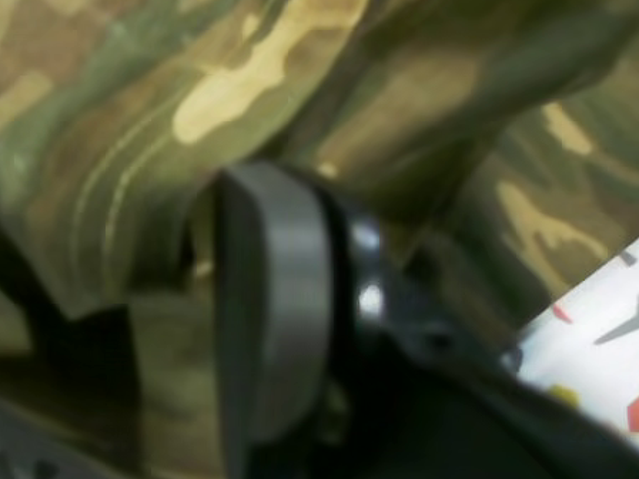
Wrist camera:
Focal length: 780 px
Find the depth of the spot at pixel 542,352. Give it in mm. 250 mm.
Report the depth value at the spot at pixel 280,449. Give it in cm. 9.0 cm.
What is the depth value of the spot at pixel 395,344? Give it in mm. 86 mm.
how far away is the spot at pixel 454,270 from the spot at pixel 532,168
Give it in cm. 3.8 cm.
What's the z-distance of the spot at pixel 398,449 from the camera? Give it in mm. 87 mm.
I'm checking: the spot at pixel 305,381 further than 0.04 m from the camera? Yes.
